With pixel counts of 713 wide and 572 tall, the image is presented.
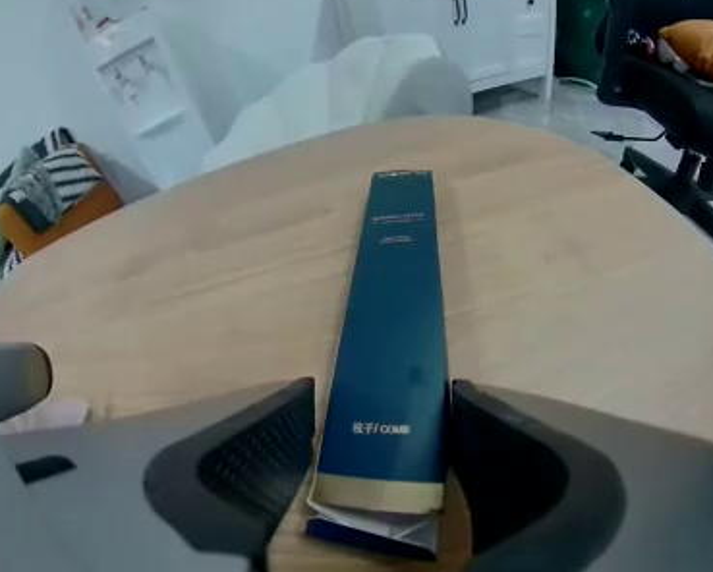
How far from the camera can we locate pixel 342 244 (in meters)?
0.179

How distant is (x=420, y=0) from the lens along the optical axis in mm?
719

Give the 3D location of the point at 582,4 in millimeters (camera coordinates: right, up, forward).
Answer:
(1154, 1426, 818)

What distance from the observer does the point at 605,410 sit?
0.280ft

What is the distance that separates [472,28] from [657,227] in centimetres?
123.7

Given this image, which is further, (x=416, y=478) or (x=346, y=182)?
(x=346, y=182)

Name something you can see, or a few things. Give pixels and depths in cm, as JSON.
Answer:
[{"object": "box", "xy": [387, 341], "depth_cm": 10.8}]

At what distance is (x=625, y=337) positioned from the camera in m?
0.097

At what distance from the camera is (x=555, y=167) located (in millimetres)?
174

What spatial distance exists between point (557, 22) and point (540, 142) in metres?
1.809

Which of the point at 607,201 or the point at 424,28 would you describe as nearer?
the point at 607,201

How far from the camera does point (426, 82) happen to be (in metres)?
0.544

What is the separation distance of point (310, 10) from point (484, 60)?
81.2cm

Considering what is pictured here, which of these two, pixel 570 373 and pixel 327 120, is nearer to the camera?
pixel 570 373

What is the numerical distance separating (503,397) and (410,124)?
27.7cm

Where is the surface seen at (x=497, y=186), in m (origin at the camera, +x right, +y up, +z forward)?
(0.096, 0.066, 0.177)

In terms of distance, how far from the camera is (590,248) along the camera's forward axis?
0.418ft

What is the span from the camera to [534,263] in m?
0.133
